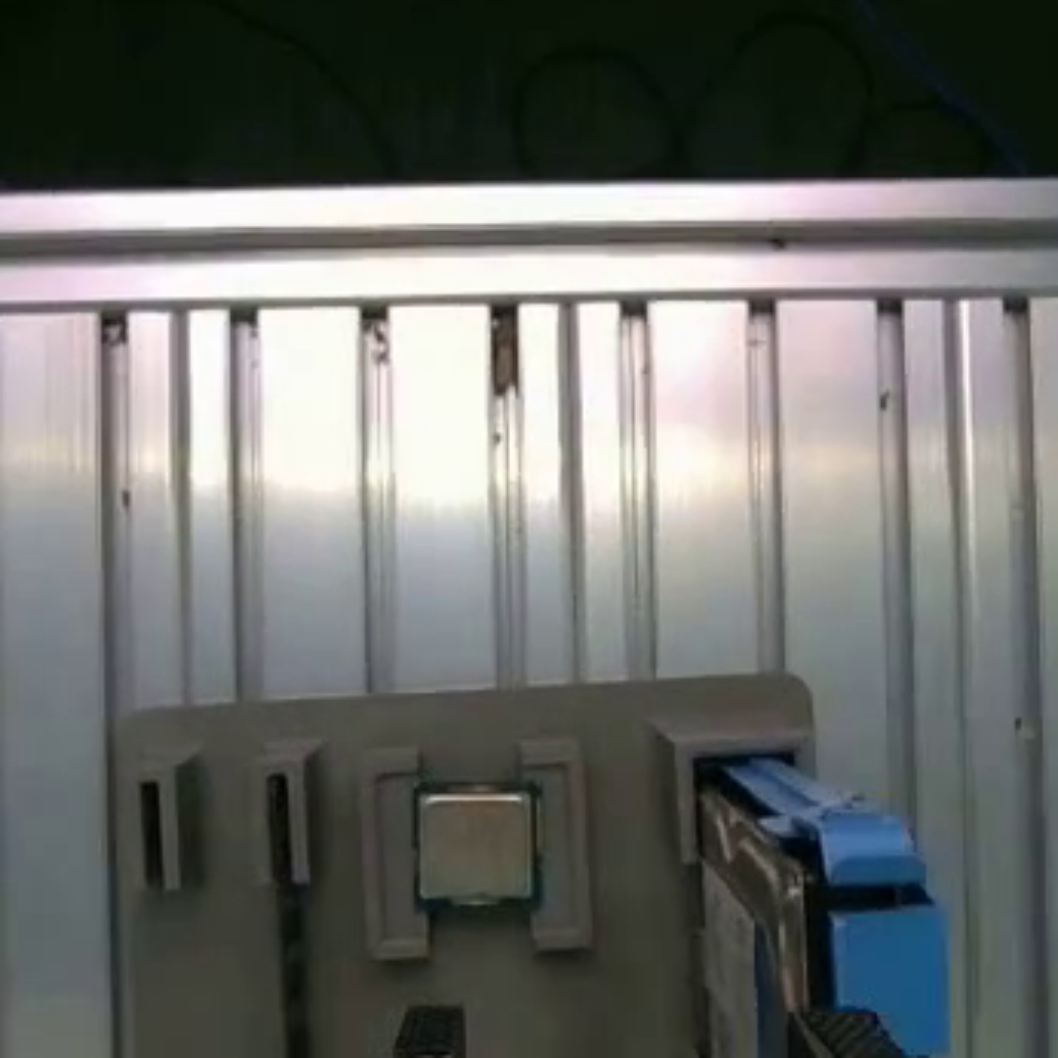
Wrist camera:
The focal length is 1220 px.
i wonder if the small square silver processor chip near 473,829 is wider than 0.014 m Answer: yep
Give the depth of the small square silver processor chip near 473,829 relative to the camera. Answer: About 34.9 cm from the camera.
